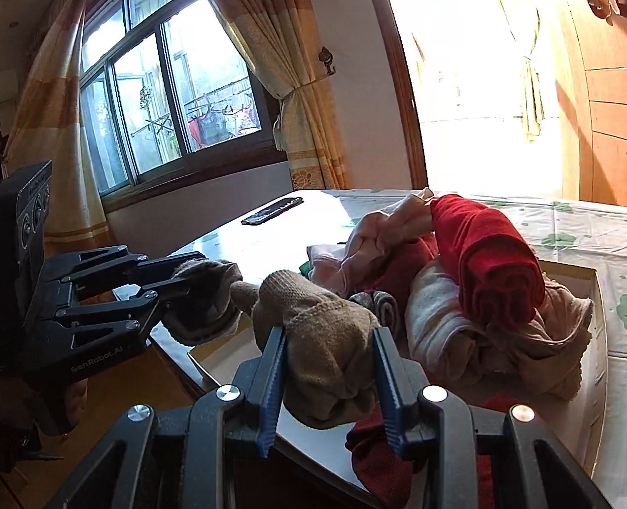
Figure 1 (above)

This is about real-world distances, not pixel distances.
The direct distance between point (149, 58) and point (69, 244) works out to 122 centimeters.
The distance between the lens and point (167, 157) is 167 centimeters.
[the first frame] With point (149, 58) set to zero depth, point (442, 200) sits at -111 centimeters.
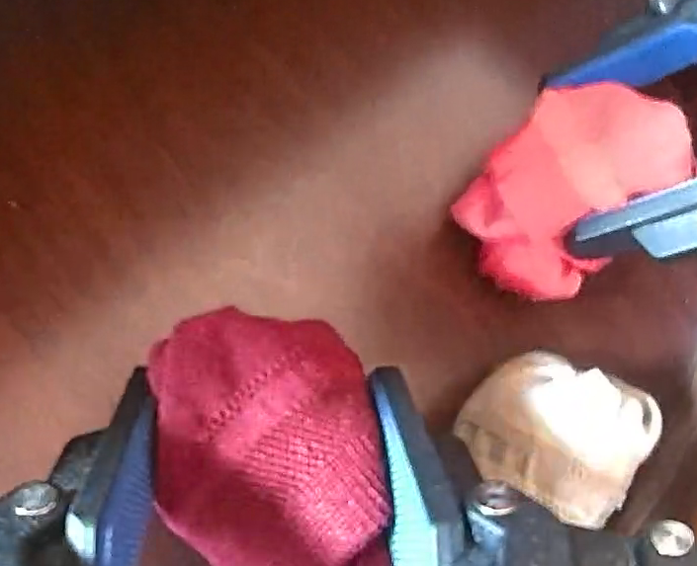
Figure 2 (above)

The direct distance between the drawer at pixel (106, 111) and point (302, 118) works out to 8 centimeters.
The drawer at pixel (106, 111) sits 21 centimeters from the camera.
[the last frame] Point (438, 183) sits 23 centimeters from the camera.
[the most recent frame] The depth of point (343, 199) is 22 centimeters.
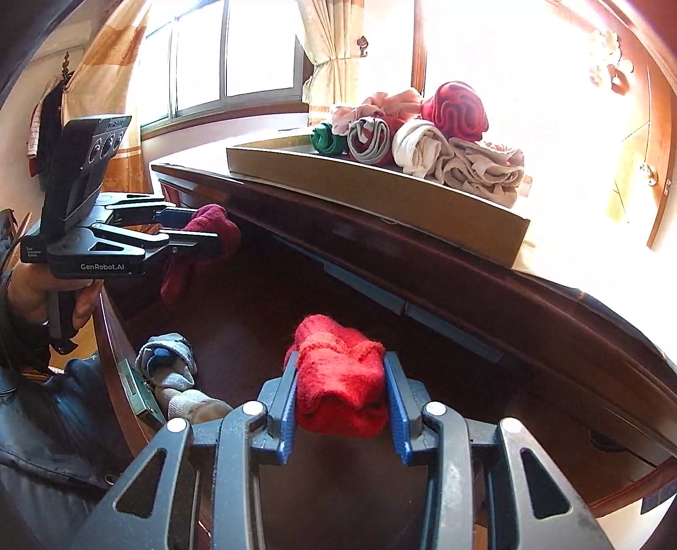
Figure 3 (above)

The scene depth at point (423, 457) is 6 centimeters.
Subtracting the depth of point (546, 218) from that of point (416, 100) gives 7 centimeters.
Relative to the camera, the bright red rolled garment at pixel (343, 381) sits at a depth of 9 centimeters.
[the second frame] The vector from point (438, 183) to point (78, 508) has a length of 19 centimeters.
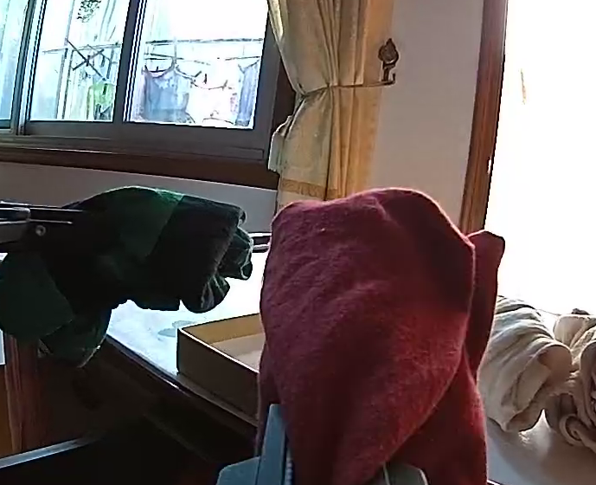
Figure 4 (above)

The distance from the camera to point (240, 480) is 9 centimeters.
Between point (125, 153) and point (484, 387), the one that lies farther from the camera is point (125, 153).
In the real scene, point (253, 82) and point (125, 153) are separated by 46 centimeters, point to point.
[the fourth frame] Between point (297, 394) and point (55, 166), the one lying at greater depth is point (55, 166).
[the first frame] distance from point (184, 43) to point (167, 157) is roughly 72 centimeters
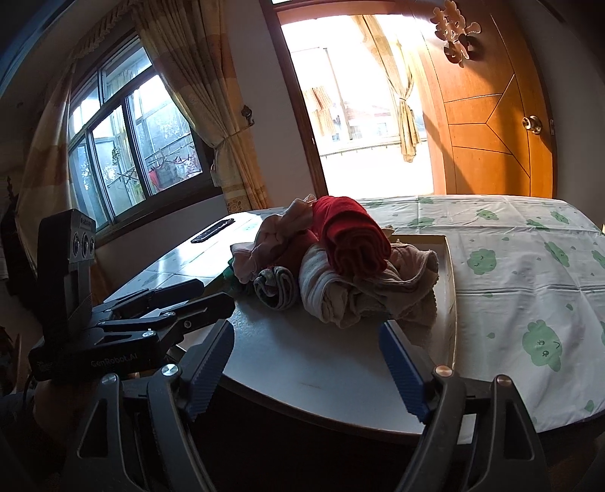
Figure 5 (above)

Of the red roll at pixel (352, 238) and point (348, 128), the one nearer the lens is the red roll at pixel (352, 238).
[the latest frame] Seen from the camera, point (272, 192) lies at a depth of 124 centimeters.
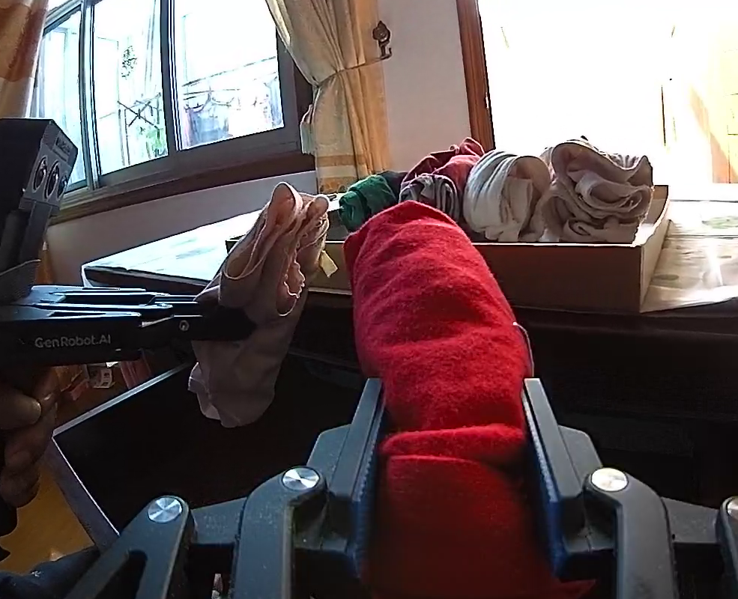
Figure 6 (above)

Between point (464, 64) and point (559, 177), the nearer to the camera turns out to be point (559, 177).
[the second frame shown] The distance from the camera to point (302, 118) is 23 centimeters.
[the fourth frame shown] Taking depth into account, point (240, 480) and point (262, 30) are 157 centimeters apart.
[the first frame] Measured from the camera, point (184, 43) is 127 centimeters away.
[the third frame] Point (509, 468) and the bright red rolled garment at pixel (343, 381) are 6 centimeters apart.
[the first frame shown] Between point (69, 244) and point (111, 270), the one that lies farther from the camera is point (69, 244).
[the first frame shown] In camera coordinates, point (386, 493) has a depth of 10 centimeters.
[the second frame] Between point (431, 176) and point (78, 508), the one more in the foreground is point (78, 508).
